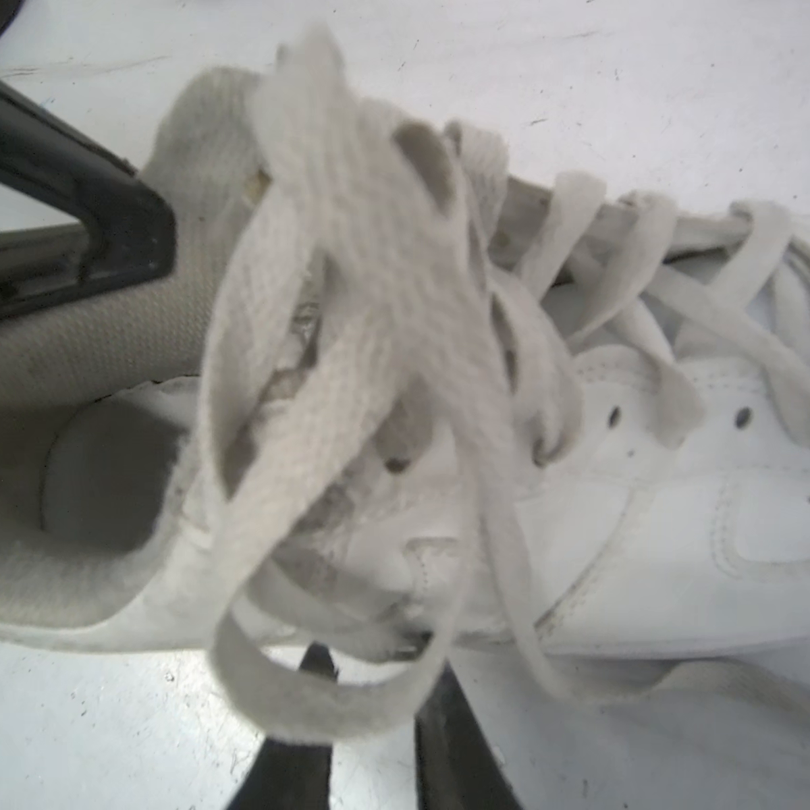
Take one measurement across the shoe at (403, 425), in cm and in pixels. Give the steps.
True size ≈ 8.6 cm
Opposite edges: (318, 741), (484, 132)
Size in pixels = sqrt((484 - 318)^2 + (741 - 132)^2) = 631 px
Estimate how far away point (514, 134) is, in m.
0.20
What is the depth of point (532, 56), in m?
0.22
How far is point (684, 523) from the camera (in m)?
0.09
